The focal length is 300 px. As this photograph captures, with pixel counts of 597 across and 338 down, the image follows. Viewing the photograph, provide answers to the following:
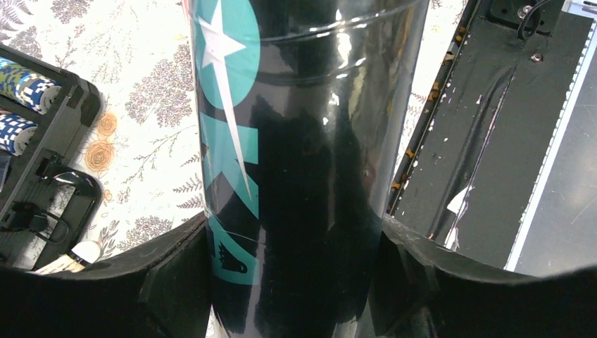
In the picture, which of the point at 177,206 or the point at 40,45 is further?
the point at 40,45

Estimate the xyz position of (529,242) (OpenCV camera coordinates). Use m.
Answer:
(0.231, 0.071, 0.302)

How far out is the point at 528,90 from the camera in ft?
1.078

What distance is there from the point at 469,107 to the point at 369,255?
0.305m

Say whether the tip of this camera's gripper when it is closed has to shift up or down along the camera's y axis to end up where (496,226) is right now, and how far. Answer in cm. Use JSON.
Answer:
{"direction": "down", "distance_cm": 3.7}

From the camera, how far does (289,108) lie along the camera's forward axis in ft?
0.239

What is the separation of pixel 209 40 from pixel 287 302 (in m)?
0.078

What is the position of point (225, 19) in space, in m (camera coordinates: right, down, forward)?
(-0.017, -0.034, 0.067)

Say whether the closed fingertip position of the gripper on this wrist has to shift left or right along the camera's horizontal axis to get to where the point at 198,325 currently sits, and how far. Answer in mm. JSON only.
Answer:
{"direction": "left", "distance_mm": 32}

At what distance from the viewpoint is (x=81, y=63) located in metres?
0.399

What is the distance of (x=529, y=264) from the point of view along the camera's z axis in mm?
298

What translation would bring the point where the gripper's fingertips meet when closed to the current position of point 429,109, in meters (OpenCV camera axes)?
(0.148, -0.089, 0.191)

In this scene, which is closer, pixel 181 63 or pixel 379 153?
pixel 379 153

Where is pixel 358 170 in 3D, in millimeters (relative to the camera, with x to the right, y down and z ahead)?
(16, 0, 82)

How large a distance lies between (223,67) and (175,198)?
31.2 cm

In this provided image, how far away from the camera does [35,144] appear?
0.324 m

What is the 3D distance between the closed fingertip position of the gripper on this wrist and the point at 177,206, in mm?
245

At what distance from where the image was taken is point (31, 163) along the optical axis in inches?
12.63

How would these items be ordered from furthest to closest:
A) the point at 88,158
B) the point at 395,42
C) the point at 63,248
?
1. the point at 88,158
2. the point at 63,248
3. the point at 395,42

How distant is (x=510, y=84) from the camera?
332 millimetres

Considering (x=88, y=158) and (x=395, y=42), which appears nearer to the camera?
(x=395, y=42)

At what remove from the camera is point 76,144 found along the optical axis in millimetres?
361

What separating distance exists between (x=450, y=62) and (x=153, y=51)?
0.370 metres

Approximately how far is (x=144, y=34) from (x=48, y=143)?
17.9cm

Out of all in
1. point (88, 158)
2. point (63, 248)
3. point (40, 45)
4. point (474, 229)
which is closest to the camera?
point (474, 229)

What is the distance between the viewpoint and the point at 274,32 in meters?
0.066

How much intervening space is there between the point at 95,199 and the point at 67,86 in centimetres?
13.0
